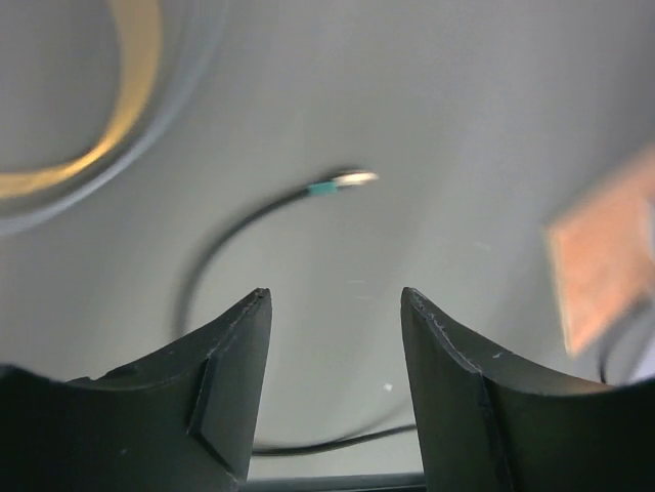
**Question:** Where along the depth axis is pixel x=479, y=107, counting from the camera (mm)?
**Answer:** 397 mm

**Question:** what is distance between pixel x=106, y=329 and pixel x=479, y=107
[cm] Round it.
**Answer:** 39 cm

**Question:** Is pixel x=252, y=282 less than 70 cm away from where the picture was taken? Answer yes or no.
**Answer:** yes

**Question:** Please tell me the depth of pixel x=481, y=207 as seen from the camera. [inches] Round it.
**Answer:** 17 in

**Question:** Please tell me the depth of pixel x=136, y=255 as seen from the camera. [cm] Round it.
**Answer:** 29 cm

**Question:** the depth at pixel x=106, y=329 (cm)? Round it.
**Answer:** 30 cm

